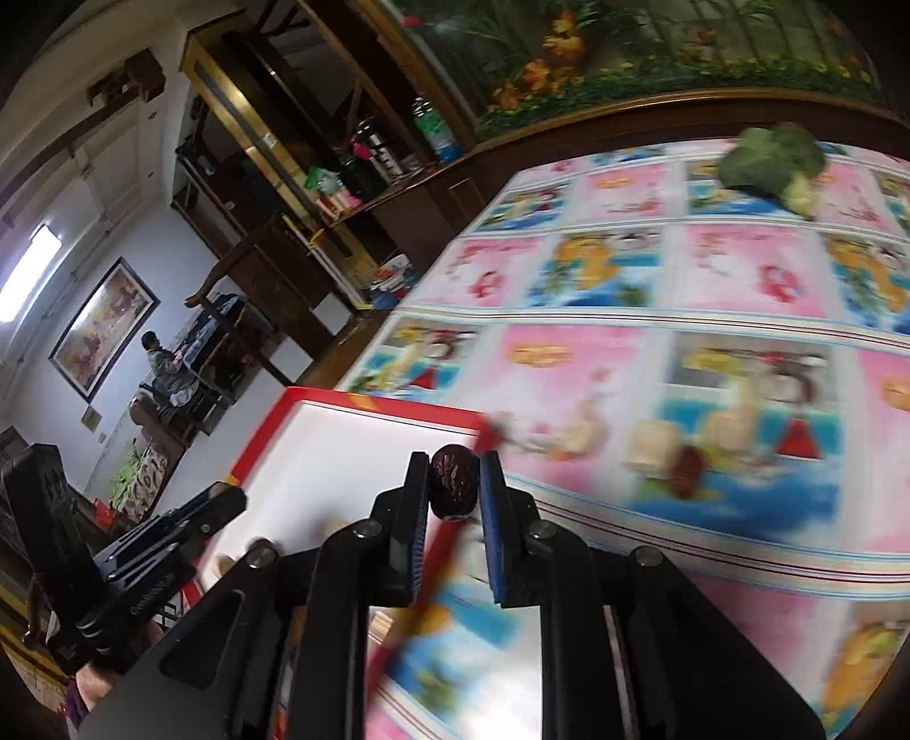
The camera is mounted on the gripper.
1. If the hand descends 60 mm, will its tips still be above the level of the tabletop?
yes
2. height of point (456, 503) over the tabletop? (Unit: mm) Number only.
82
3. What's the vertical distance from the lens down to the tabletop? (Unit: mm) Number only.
178
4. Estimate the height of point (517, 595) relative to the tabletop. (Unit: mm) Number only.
102
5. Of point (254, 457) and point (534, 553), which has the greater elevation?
point (534, 553)
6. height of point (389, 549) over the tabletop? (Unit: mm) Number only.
114
